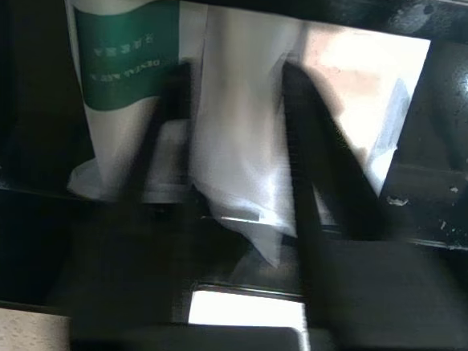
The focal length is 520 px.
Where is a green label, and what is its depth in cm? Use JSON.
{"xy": [128, 42], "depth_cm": 12.0}
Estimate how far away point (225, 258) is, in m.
0.165
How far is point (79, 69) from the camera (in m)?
0.128
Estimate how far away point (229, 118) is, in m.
0.137
